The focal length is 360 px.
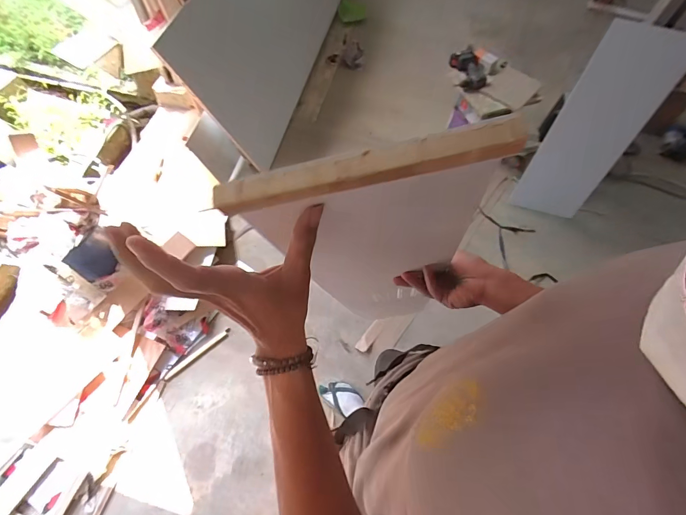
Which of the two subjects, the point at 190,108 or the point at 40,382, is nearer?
the point at 40,382

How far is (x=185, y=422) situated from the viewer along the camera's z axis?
4.683 ft

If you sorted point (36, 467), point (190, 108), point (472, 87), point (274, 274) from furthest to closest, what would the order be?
point (190, 108), point (472, 87), point (36, 467), point (274, 274)

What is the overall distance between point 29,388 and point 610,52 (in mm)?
2520

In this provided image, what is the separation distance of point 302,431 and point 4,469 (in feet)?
5.51

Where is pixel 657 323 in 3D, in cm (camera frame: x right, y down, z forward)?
(12.6, 2.6, 14.8)

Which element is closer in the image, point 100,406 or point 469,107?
point 100,406

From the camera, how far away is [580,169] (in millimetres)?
1691

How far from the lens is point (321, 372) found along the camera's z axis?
1507mm

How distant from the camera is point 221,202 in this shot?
0.23 m

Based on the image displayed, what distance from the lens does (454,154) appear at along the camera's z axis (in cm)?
20.9

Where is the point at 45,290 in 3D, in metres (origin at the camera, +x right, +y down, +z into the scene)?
(-1.197, 0.133, 1.407)

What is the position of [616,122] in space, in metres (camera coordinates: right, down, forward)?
(1.136, -0.564, 1.515)

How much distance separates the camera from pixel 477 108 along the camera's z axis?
189.5 cm

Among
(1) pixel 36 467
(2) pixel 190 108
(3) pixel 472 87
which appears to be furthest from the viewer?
(2) pixel 190 108

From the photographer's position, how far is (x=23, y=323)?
4.740 feet

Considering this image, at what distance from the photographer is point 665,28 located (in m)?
1.24

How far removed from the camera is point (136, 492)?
128.2 centimetres

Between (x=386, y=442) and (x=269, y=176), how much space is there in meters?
0.29

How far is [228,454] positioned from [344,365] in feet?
1.82

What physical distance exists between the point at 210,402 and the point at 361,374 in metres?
0.63

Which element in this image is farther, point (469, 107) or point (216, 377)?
point (469, 107)

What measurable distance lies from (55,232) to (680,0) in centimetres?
229.9
